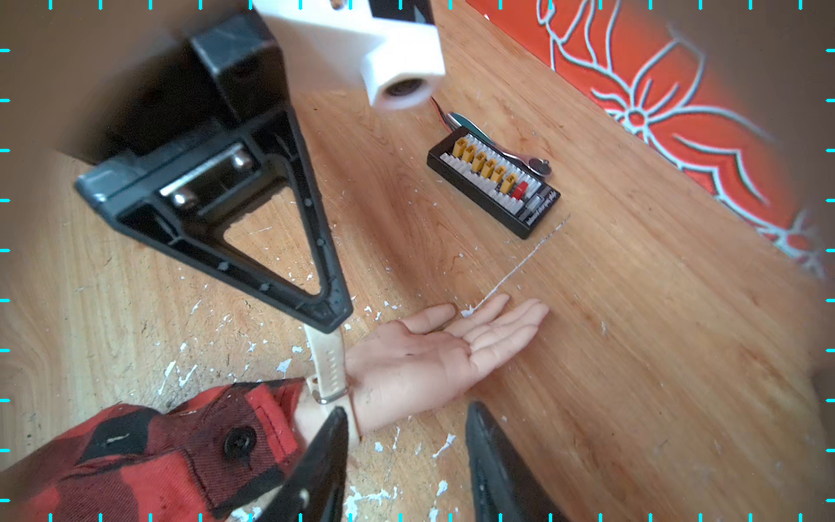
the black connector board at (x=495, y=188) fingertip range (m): 0.275
